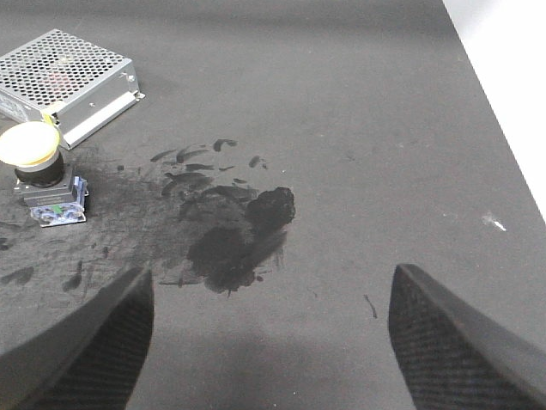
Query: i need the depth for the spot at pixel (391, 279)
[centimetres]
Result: 30.6
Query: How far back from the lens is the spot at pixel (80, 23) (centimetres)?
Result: 52.5
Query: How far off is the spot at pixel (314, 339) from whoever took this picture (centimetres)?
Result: 27.9
